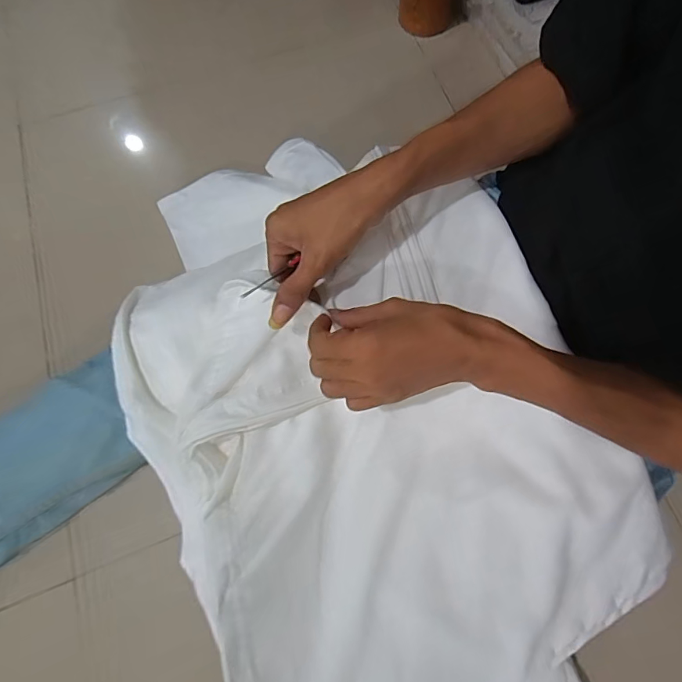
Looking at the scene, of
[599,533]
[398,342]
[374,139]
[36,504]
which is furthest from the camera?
[374,139]

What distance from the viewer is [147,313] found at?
1.427ft

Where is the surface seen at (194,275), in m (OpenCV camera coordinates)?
(-0.142, -0.071, 0.461)

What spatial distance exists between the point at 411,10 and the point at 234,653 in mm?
773

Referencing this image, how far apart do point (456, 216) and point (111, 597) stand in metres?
0.52

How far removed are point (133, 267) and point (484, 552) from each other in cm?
60.1

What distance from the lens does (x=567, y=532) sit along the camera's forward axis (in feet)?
1.16

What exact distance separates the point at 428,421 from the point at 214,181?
403mm

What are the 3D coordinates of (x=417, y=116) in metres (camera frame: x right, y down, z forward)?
(0.117, -0.343, 0.625)

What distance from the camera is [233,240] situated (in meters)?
0.57

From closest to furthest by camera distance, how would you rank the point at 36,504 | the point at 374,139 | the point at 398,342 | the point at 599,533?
the point at 398,342 → the point at 599,533 → the point at 36,504 → the point at 374,139

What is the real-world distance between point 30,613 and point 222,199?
47.2 cm

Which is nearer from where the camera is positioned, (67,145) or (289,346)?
(289,346)

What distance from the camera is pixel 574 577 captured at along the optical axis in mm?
357

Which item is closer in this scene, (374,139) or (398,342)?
(398,342)

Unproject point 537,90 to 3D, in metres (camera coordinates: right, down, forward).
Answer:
(0.162, -0.207, 0.324)

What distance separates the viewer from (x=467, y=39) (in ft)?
2.05

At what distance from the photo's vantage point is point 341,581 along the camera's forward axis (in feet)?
1.24

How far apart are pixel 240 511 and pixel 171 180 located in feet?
1.59

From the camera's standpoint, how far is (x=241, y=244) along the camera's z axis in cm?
56.6

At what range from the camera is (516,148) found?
13.86 inches

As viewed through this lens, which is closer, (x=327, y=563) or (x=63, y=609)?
(x=327, y=563)

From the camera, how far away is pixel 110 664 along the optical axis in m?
0.53
